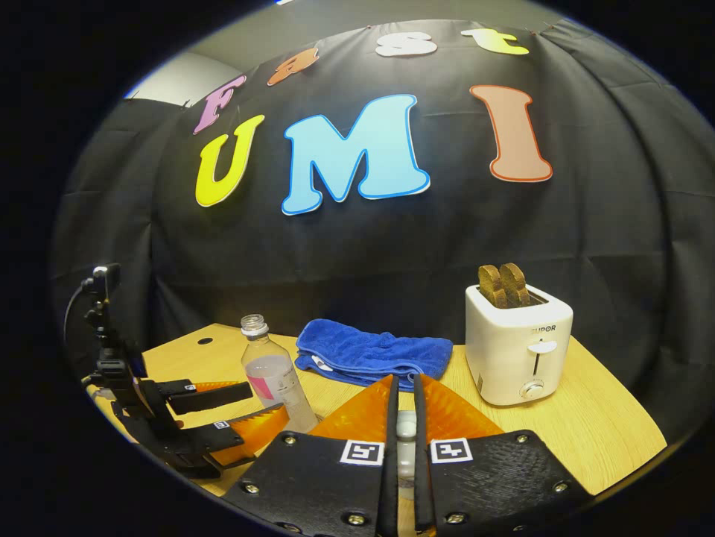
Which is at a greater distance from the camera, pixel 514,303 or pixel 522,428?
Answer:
The more distant is pixel 514,303.
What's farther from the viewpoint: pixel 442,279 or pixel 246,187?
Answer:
Looks like pixel 246,187.
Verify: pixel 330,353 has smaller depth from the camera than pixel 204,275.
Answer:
Yes.
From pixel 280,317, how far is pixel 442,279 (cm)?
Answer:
My estimate is 45.2 cm.
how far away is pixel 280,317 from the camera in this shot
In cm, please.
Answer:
Roughly 64.1 cm from the viewpoint.
